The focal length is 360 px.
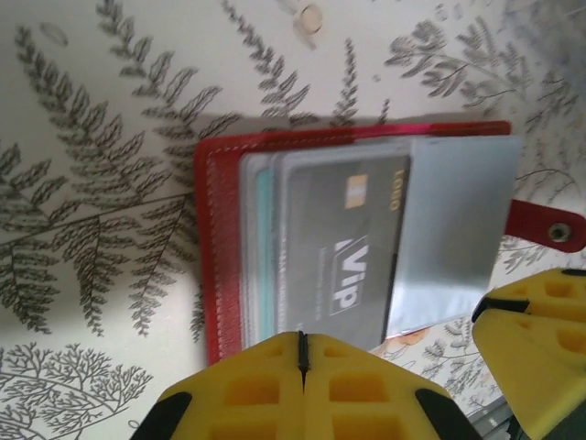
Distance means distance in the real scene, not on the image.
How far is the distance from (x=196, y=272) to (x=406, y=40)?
0.112 m

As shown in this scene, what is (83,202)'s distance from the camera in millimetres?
89

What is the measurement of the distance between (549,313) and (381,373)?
101mm

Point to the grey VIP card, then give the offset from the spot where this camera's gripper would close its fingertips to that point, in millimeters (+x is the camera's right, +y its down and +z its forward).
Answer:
(339, 257), offset (13, -21, 33)

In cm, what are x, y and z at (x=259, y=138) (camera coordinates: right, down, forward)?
(-1.1, -2.4, 10.7)

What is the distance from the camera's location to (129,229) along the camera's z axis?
0.320ft

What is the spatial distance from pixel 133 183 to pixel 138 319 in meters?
0.042

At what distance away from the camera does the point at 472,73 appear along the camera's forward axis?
0.519 ft

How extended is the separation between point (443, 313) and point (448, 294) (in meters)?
0.011

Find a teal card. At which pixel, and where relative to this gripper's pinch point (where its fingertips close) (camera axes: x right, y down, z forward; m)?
(264,266), offset (-0.012, -0.020, 0.019)

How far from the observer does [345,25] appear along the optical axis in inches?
4.52

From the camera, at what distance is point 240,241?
4.28 inches

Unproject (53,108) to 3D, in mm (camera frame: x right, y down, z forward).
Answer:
(-55, -25, 80)

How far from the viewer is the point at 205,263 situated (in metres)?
0.109

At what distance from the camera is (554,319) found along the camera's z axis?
4.92 inches

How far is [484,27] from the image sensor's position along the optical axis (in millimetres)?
153

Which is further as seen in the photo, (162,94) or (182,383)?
(162,94)

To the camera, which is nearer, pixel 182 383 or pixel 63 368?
pixel 182 383

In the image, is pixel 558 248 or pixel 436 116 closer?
pixel 436 116
